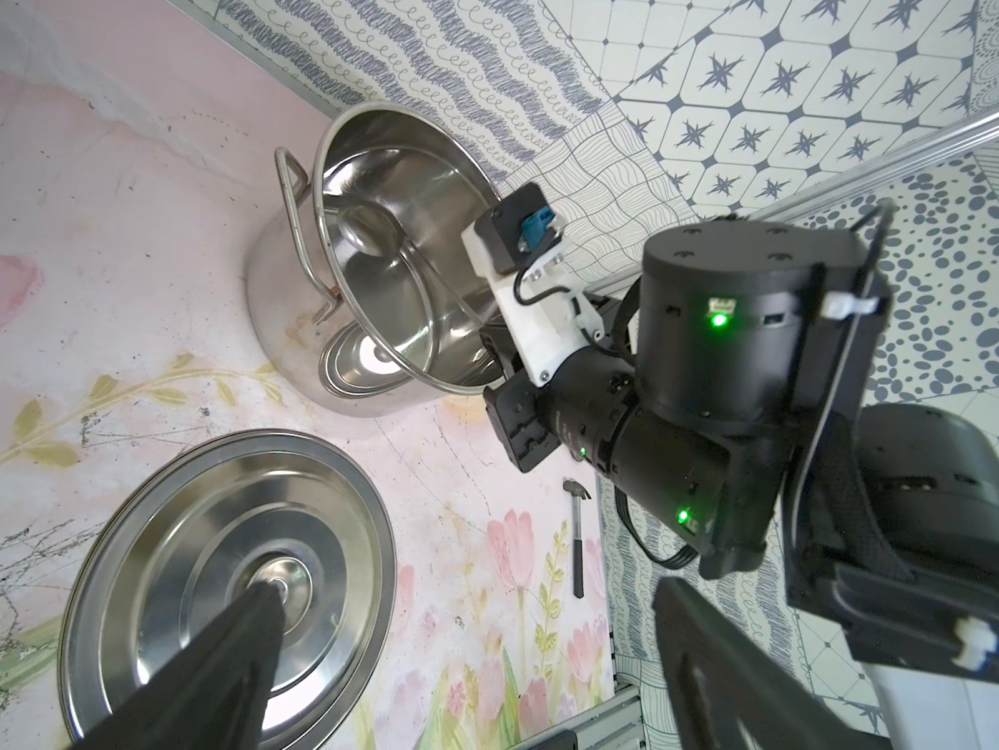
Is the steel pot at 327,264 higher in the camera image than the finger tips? Yes.
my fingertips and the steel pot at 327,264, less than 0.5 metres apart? Yes.
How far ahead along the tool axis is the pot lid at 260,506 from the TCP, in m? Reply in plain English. 0.218 metres.
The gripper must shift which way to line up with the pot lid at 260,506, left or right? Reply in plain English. For the pot lid at 260,506, it's left.
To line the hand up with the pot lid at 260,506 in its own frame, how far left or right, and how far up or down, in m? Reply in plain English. Move the gripper 0.183 metres to the left and 0.184 metres down.
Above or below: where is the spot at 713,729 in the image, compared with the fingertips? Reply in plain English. In the image, the spot at 713,729 is below the fingertips.
